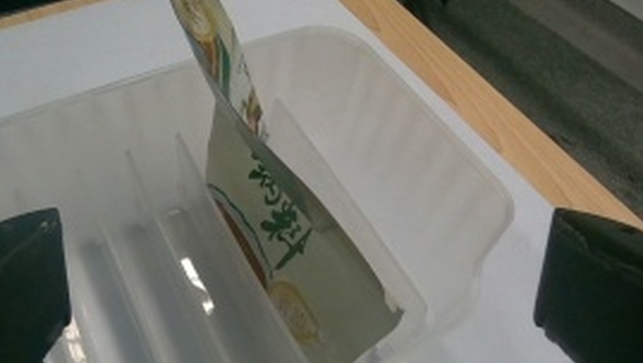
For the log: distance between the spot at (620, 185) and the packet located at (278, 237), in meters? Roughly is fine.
1.27m
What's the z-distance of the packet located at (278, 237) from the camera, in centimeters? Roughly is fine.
20cm
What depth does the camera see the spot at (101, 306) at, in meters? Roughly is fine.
0.24m
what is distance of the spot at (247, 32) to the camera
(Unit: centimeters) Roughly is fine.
40cm
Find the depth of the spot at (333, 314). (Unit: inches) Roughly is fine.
7in
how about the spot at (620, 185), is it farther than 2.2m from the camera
No
